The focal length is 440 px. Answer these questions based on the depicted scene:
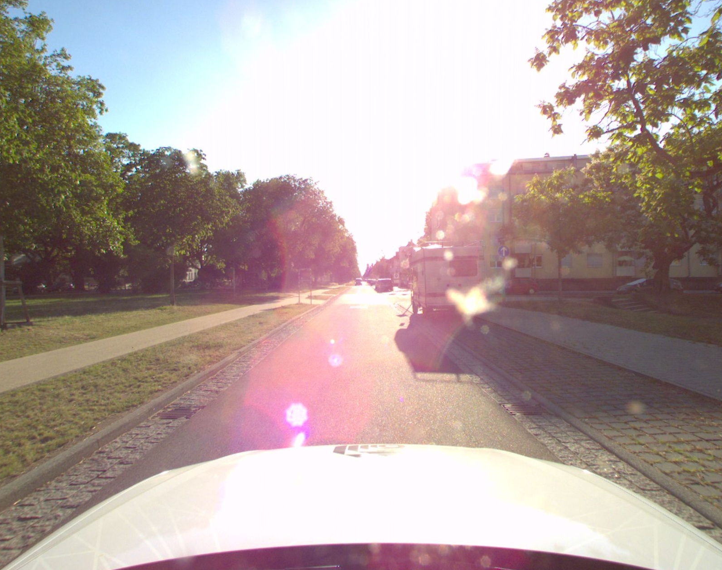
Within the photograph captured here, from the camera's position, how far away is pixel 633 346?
872 cm

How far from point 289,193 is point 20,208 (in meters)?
37.2

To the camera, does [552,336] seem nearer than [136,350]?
No

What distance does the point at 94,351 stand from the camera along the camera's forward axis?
8.78 metres

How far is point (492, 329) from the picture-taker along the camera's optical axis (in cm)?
1260

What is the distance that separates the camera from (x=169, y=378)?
22.5 feet

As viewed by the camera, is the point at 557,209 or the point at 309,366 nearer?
the point at 309,366

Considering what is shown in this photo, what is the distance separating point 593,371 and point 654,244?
24.9 meters

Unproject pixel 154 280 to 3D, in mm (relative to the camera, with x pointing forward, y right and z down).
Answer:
(41172, -19311, -435)

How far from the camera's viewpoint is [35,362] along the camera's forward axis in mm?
7588

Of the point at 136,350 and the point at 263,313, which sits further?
the point at 263,313

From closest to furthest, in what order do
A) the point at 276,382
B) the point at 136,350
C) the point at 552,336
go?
the point at 276,382, the point at 136,350, the point at 552,336

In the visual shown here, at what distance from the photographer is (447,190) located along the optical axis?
5221 centimetres

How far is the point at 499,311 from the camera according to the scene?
18203 millimetres

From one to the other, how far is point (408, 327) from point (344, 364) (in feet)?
20.7

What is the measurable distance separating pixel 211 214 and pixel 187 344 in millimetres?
11428

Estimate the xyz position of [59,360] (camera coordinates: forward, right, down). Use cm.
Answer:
(784, -536, 133)

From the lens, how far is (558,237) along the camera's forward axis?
60.3ft

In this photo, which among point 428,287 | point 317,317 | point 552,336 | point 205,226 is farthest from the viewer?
point 205,226

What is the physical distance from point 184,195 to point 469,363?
49.3 feet

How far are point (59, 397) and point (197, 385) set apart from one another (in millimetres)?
1762

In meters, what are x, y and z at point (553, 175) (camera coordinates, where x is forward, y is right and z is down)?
(18.02, 8.01, -4.48)

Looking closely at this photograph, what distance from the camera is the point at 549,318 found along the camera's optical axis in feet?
47.9
